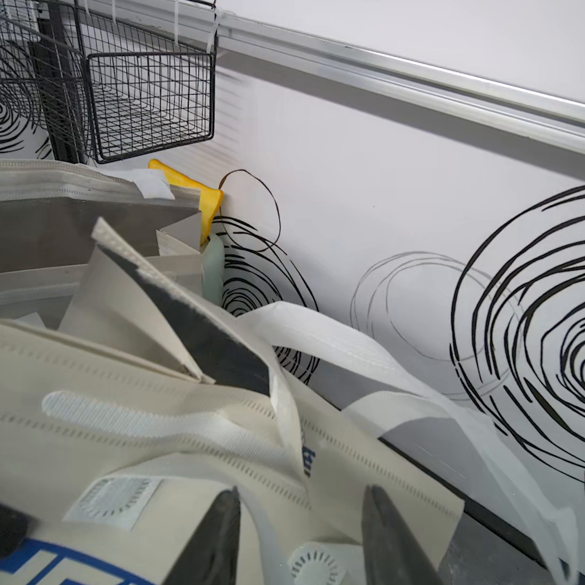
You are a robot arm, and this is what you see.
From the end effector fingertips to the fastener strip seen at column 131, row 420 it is 62 millimeters.
